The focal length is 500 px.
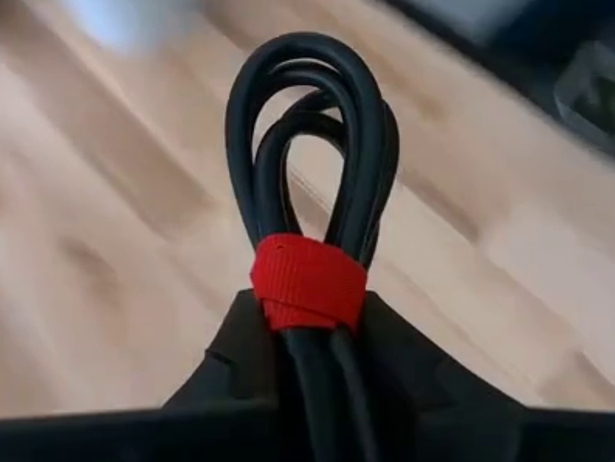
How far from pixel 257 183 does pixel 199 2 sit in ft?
0.937

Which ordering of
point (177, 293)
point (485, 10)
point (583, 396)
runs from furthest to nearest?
point (485, 10) > point (177, 293) > point (583, 396)

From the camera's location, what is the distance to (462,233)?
0.265 m

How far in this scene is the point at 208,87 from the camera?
31.4 cm

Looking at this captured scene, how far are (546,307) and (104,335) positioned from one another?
0.729 ft

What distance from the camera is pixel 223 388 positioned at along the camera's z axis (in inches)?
2.56

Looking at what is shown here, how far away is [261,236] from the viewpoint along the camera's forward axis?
4.04 inches

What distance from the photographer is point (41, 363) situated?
25.3 cm

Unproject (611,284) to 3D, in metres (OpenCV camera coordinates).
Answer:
(0.147, 0.026, 0.250)

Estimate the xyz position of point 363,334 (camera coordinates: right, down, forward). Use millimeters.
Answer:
(10, 18, 88)

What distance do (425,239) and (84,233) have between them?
0.189 metres

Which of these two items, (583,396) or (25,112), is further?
(25,112)

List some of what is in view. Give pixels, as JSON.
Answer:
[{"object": "red-and-black cable", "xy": [310, 183]}]

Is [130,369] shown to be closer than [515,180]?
Yes

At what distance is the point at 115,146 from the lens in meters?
0.302

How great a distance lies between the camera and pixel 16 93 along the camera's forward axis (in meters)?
0.323

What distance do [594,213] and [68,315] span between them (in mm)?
281

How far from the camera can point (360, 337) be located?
0.088 metres
